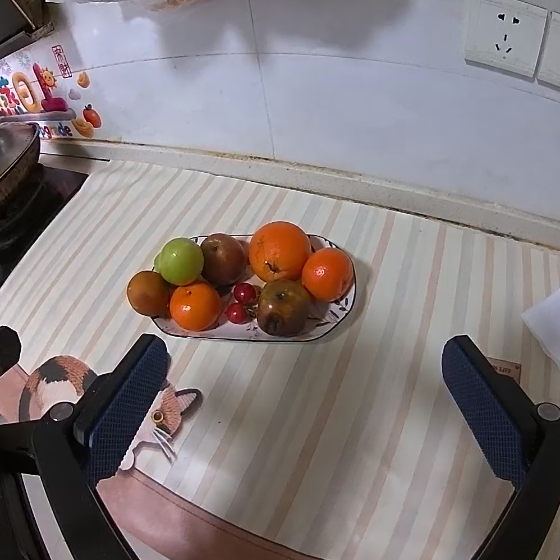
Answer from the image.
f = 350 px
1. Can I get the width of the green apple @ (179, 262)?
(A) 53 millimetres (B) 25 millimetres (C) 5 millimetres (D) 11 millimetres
(A)
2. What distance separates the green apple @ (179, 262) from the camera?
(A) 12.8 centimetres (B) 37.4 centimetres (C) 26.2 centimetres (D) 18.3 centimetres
(B)
